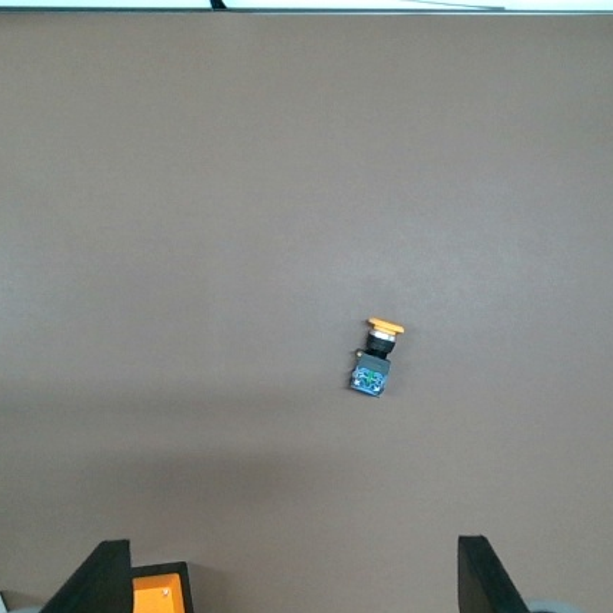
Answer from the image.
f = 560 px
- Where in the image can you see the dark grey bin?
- not in frame
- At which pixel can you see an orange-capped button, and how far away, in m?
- (374, 360), 0.575 meters
